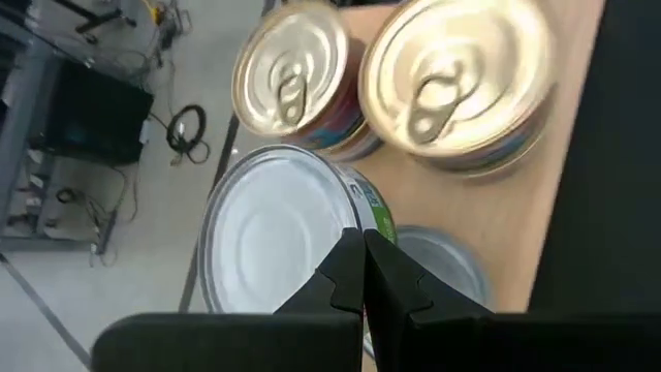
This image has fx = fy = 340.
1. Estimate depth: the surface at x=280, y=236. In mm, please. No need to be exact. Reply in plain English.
The depth at the surface at x=280, y=236 is 133 millimetres.
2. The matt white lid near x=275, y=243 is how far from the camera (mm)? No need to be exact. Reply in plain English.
The distance between the lens and the matt white lid near x=275, y=243 is 135 millimetres.
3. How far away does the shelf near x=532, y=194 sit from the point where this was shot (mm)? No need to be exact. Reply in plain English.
Along the camera's viewing axis, the shelf near x=532, y=194 is 193 millimetres out.
